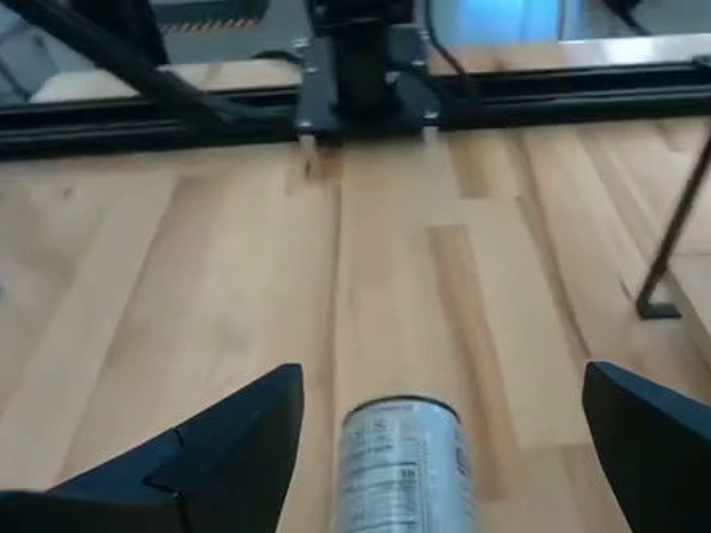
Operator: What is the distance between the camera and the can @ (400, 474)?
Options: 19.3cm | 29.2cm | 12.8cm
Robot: 19.3cm
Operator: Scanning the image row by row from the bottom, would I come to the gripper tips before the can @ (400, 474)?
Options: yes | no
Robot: no
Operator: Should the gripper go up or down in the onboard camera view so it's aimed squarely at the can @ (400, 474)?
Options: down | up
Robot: down
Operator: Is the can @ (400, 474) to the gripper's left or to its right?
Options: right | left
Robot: left
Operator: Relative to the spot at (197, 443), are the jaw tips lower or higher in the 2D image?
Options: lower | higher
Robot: higher
